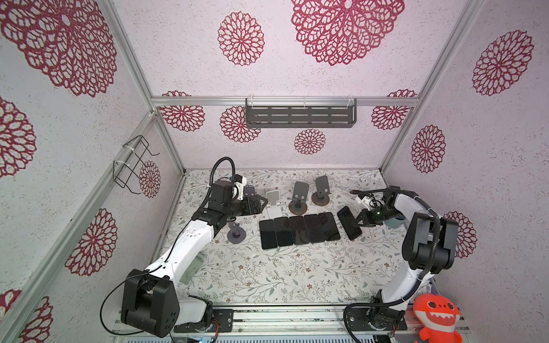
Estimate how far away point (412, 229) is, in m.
0.538
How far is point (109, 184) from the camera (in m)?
0.694
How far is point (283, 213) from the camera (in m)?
1.046
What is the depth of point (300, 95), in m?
0.945
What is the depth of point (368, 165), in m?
1.274
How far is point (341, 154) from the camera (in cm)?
121.6
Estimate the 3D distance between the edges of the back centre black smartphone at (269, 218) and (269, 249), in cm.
15.1
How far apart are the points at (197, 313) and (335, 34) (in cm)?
103.5
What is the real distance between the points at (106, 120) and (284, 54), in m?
0.679
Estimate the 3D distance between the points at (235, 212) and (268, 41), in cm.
63.8
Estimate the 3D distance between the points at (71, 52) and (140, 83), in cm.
28.5
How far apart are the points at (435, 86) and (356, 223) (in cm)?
65.4
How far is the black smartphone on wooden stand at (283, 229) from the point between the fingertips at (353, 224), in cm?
31.4
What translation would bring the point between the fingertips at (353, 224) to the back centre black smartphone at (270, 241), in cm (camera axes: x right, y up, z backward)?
-36.7, -8.0, -1.3
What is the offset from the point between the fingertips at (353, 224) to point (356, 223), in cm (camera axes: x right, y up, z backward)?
0.5, 0.8, 1.2
